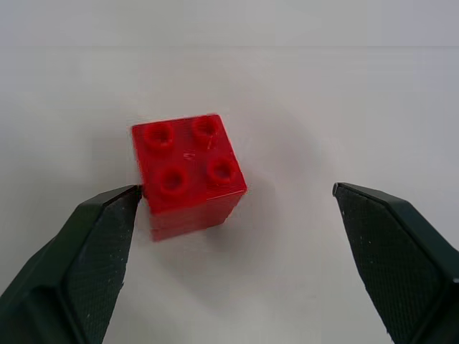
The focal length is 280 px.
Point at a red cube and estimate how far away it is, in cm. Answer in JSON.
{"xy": [195, 185], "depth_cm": 9.5}
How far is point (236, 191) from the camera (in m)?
0.095
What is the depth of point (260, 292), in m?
0.112
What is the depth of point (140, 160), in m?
0.096
